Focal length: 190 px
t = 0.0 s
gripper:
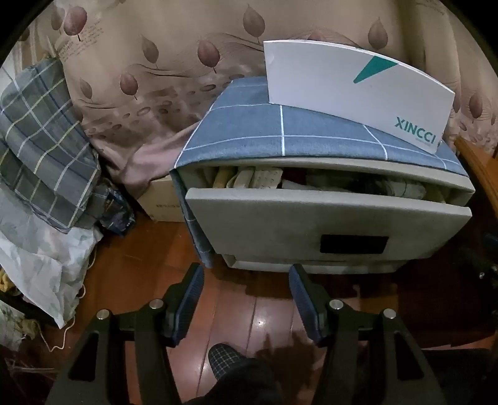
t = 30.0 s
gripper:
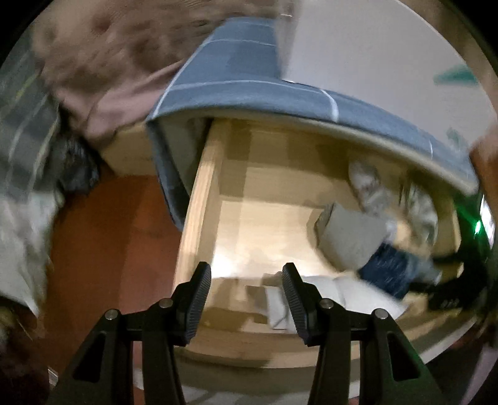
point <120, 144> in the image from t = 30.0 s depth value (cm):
42.2
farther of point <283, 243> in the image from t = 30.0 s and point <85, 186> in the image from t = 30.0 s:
point <85, 186> in the image from t = 30.0 s
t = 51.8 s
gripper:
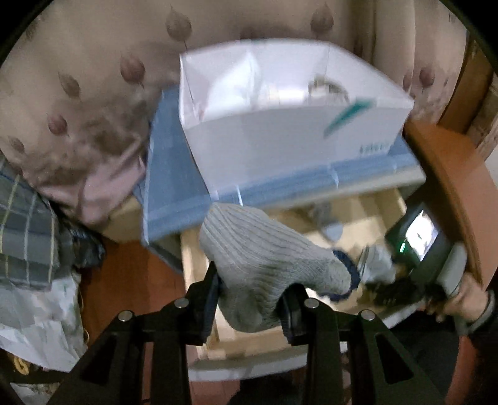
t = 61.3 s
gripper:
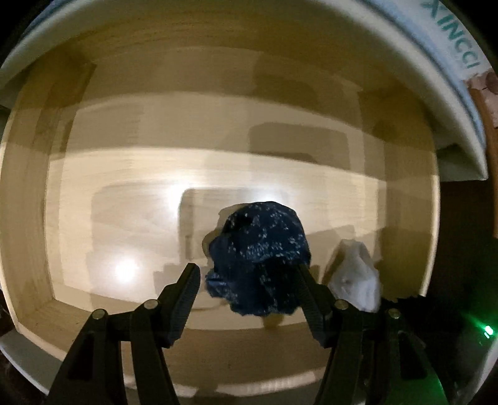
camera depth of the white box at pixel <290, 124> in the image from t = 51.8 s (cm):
15.7
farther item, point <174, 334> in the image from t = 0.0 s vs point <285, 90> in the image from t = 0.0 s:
point <285, 90> in the image from t = 0.0 s
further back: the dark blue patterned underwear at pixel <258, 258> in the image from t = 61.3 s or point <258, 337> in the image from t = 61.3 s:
point <258, 337> in the image from t = 61.3 s
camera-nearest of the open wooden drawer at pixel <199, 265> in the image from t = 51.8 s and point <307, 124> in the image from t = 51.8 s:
point <307, 124> in the image from t = 51.8 s
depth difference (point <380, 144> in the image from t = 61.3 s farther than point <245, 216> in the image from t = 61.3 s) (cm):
4.8
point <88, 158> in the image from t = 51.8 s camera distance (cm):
43.6
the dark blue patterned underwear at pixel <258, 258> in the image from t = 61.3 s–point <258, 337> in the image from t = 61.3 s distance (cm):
9.2
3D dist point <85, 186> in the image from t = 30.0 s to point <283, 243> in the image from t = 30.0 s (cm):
74.1
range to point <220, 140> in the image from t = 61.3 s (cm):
14.8
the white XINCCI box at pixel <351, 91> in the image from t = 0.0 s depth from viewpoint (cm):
19.5
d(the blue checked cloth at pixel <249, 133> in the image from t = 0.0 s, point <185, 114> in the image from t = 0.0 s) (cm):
42.4
